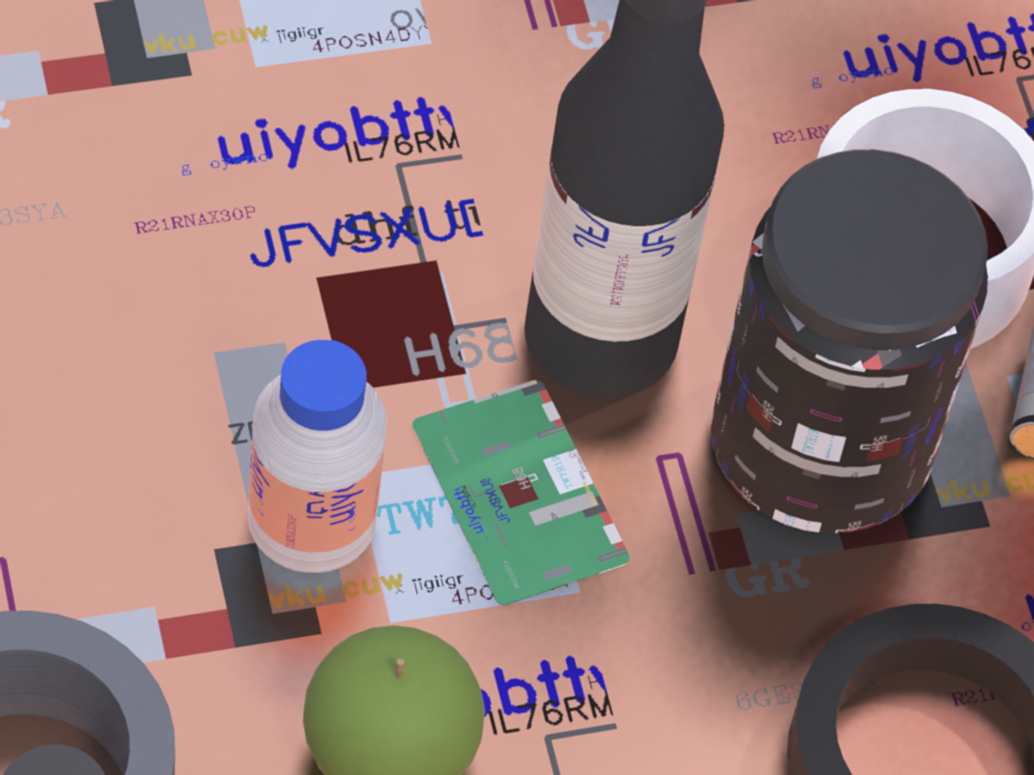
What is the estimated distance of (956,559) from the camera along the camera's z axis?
154.5 centimetres

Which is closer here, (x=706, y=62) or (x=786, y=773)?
(x=786, y=773)

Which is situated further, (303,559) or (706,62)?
(706,62)

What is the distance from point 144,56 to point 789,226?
31.7 cm

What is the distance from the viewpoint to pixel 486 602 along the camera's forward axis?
151.8 centimetres

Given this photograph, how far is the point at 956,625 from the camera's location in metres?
1.502

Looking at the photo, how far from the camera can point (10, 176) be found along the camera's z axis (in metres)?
1.602

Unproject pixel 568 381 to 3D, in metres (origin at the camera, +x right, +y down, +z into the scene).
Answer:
(0.019, -0.002, 1.566)

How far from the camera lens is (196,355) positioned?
156.6cm

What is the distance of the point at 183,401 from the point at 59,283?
2.80 inches

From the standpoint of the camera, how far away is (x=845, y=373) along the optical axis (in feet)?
4.752

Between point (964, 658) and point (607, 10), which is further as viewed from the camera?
point (607, 10)

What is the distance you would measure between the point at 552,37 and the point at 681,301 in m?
0.171

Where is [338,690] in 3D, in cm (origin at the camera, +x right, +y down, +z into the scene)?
(-6.2, 10.5, 143.4)

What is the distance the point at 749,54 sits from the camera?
1664 mm

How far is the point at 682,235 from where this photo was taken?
4.888 ft

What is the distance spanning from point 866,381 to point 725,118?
225mm
